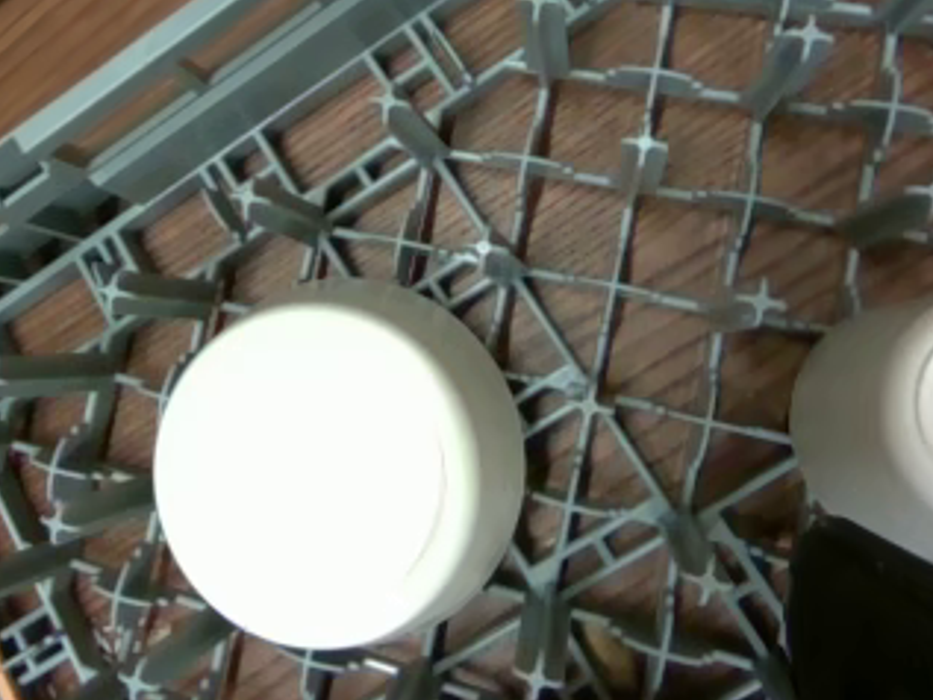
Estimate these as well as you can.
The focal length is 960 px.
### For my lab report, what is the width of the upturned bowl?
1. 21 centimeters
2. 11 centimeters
2.

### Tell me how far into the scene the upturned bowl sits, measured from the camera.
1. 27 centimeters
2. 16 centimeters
1.

